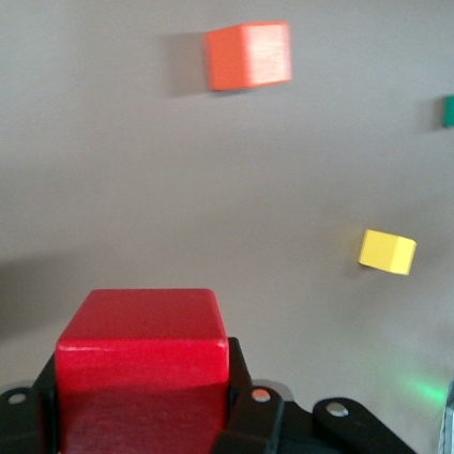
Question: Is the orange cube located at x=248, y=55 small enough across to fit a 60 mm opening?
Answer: yes

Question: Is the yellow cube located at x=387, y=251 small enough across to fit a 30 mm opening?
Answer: no

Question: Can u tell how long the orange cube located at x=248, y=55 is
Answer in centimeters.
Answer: 7 cm

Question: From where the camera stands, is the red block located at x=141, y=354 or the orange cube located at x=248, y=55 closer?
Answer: the red block

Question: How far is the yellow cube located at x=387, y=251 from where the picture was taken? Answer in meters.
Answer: 0.56 m

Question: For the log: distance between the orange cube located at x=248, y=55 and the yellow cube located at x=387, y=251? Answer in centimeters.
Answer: 37 cm

